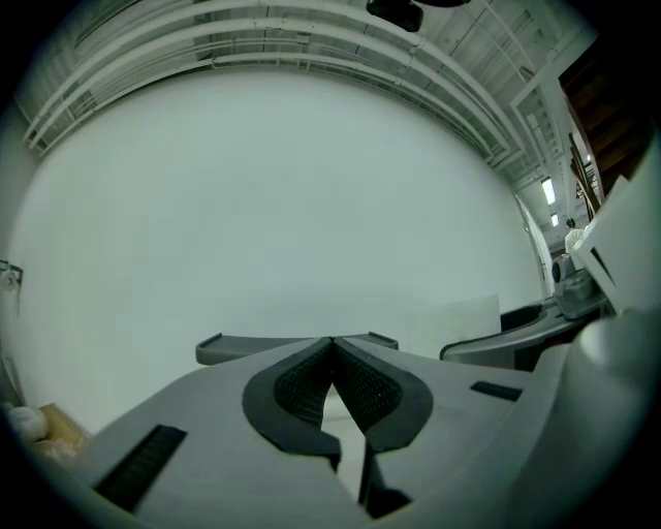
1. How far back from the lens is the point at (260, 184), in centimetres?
Roughly 31.1cm
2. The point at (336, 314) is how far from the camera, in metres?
Roughly 0.285m
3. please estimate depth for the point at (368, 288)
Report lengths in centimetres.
Roughly 31.6cm
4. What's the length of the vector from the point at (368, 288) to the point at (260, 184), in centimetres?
Roughly 32.9cm
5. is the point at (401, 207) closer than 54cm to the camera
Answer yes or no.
Yes
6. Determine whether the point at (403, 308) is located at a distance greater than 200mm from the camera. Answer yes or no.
Yes
